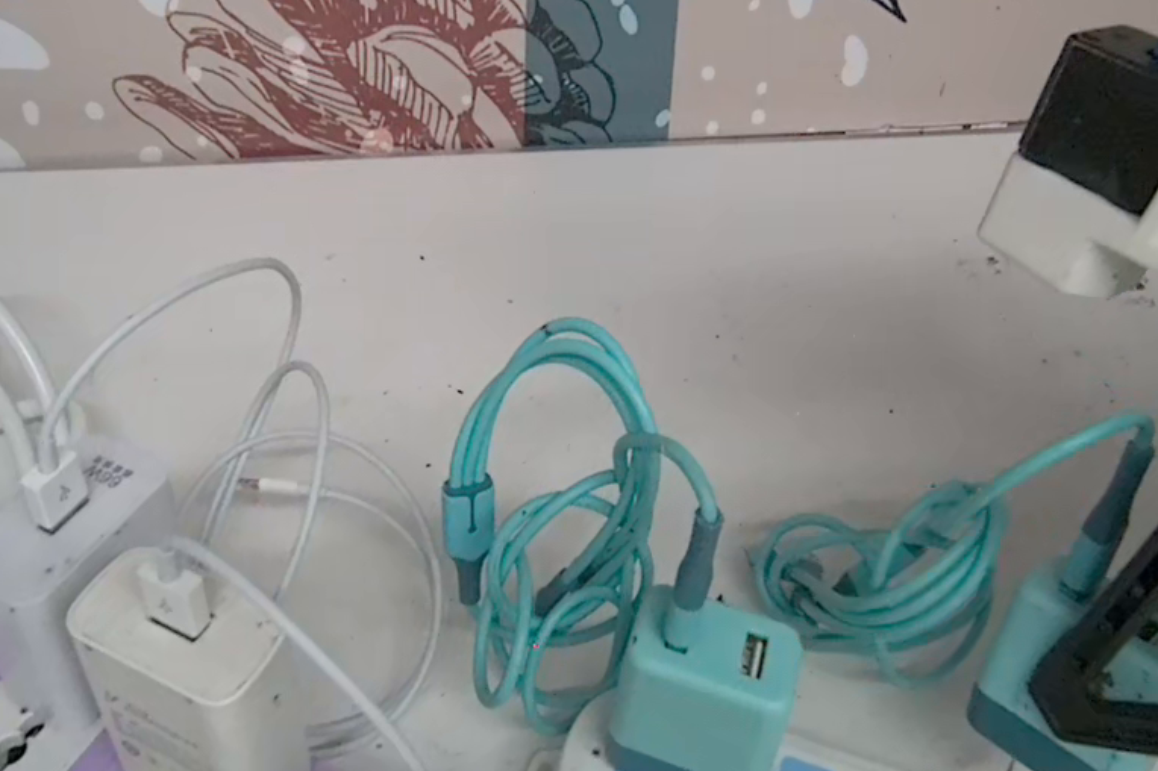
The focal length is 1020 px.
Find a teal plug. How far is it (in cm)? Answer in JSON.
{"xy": [708, 664], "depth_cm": 24.0}
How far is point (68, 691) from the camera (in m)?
0.256
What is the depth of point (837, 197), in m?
0.542
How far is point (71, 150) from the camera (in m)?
0.548
